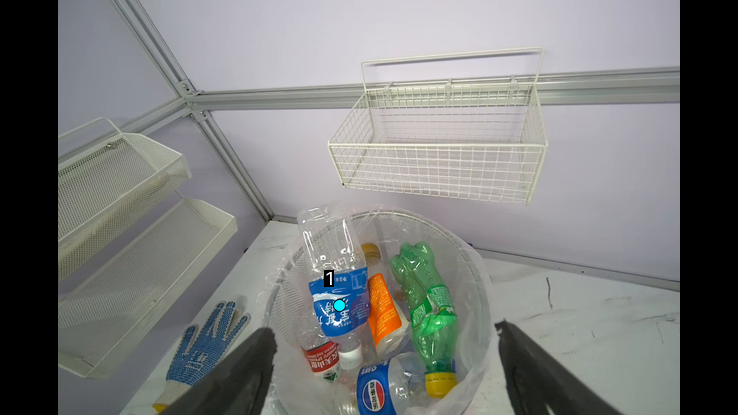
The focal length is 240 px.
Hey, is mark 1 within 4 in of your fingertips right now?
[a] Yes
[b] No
b
